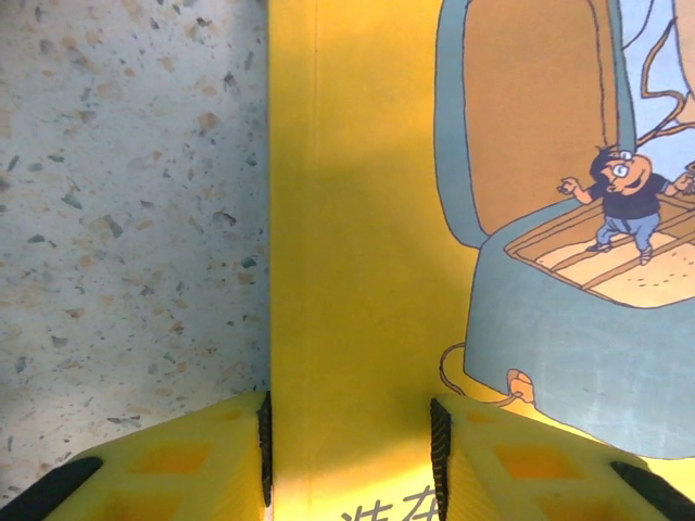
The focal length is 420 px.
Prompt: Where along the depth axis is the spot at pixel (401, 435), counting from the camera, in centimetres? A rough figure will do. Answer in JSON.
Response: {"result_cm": 9}

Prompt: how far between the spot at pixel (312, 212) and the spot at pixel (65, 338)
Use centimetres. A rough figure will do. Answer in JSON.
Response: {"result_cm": 6}

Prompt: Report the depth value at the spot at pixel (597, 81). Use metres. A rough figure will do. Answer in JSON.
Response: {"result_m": 0.08}

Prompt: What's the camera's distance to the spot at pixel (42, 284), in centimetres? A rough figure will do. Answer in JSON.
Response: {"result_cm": 8}

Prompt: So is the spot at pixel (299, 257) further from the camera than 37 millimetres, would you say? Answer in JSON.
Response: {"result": true}

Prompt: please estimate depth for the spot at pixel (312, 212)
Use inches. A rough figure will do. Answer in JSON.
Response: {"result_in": 3}

